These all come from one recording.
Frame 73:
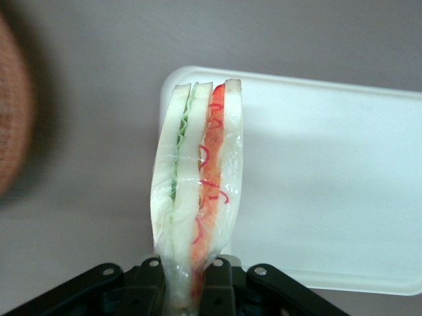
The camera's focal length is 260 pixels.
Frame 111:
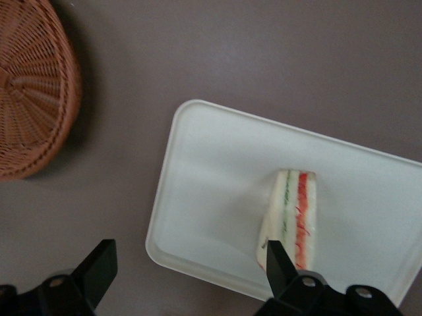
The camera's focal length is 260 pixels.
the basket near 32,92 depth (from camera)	372 millimeters
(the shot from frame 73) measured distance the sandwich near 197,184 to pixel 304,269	296 millimeters
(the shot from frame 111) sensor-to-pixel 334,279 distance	373 millimeters
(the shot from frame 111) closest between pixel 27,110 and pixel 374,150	pixel 374,150
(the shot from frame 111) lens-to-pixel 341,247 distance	360 millimeters
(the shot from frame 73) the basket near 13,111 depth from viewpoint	230 millimeters
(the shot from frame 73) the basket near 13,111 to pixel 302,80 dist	286 millimeters
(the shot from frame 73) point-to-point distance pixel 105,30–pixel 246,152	200 millimeters
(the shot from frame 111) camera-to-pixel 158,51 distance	344 millimeters
